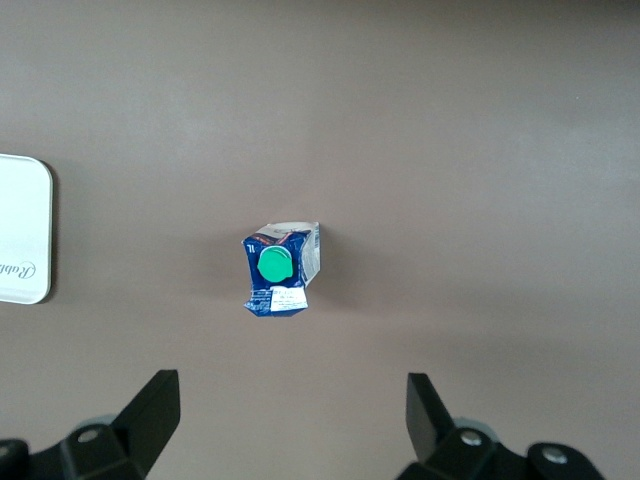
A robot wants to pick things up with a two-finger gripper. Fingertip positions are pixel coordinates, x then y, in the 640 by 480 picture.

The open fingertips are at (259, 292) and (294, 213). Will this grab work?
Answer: No

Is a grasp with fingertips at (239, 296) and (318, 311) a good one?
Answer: Yes

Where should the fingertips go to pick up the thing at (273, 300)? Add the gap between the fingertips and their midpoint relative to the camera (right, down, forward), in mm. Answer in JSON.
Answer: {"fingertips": [[245, 275], [315, 272]], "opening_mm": 71, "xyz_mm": [-43, 33, 393]}

